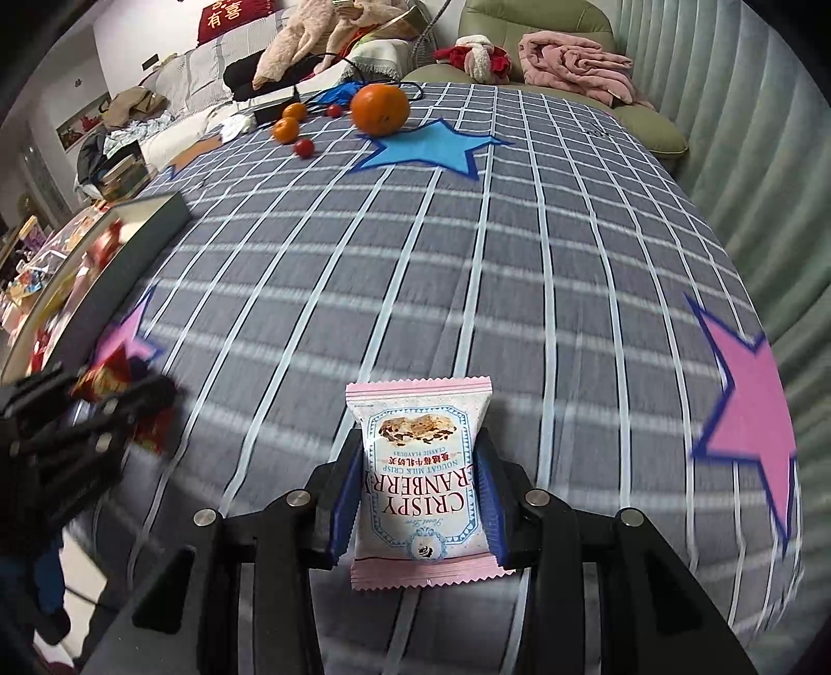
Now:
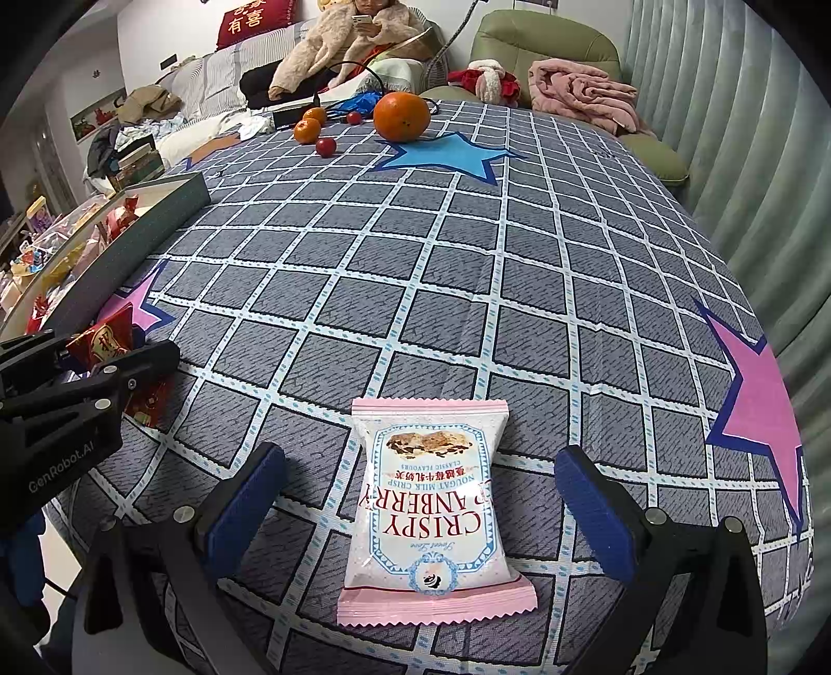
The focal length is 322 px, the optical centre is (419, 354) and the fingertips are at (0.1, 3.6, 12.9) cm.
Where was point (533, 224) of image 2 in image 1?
[516, 223]
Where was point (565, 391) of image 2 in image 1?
[537, 412]
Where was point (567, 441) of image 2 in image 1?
[537, 459]
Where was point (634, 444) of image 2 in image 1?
[608, 463]
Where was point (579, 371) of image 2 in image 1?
[554, 389]
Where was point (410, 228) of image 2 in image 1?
[386, 239]
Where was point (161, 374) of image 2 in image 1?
[159, 404]
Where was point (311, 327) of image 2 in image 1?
[292, 356]
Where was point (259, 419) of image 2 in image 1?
[250, 443]
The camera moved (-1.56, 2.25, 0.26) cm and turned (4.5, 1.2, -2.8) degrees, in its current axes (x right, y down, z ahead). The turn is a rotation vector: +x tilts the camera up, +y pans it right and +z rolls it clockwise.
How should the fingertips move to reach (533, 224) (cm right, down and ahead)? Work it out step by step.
In image 1: (516, 223)
Lens distortion: too large to triangulate
Depth by eye: about 20.3 cm
Right of the camera: about 8.0 cm
Down from the camera: about -9.2 cm
Offset = (right, down, depth) - fingertips = (8.0, -9.2, 20.3) - (0.1, 3.6, 12.9) = (7.9, -12.8, 7.4) cm
Between the fingers? no
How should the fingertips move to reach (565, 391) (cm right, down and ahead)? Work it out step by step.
In image 1: (537, 412)
Lens distortion: small
Corrected for the turn = (537, 412) rotated by (-4.5, -1.2, 2.8) degrees = (528, 444)
Disparity in y = 444 - 391 = 53 px
Pixels from centre = 444 - 354 = 90 px
Depth = (focal length * move down - pixels from centre * move ahead) / disparity = (322 * 2.25 - 90 * 0.26) / 53 = (724.5 - 23.4) / 53 = 701.1 / 53 = 13.2 cm
Right of the camera: about 6.5 cm
Down from the camera: about 1.6 cm
Offset = (right, down, depth) - fingertips = (6.5, 1.6, 13.2) - (0.1, 3.6, 12.9) = (6.4, -2.0, 0.3) cm
Between the fingers? no
